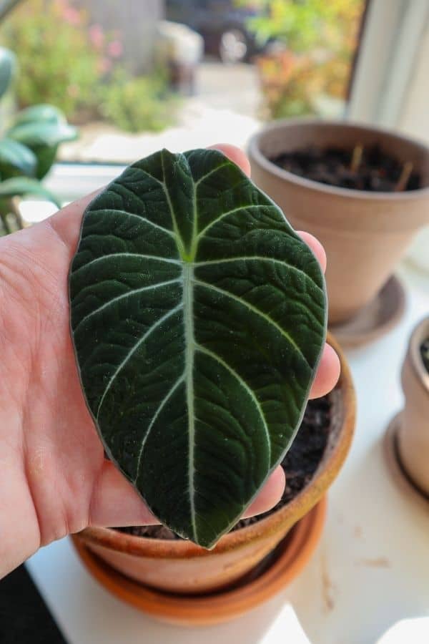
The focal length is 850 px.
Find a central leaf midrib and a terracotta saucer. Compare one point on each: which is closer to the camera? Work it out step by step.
Central leaf midrib: pixel (189, 378), depth ≈ 28.6 cm
Terracotta saucer: pixel (224, 598), depth ≈ 36.1 cm
Depths: 28.6 < 36.1
Closer: central leaf midrib
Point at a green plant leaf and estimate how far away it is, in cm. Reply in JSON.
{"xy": [195, 335], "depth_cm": 29.1}
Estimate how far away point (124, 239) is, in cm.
30.3
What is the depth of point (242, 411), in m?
0.280
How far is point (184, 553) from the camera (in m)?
0.302
